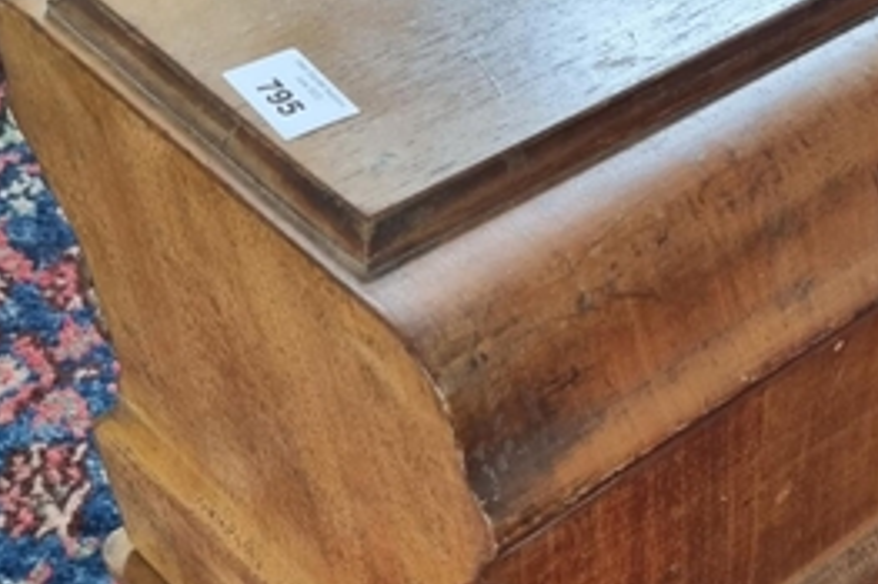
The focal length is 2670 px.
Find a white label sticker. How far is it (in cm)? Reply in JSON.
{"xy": [292, 95], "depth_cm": 81.0}
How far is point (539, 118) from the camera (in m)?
0.804
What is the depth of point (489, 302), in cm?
76.6
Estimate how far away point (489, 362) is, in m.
0.763
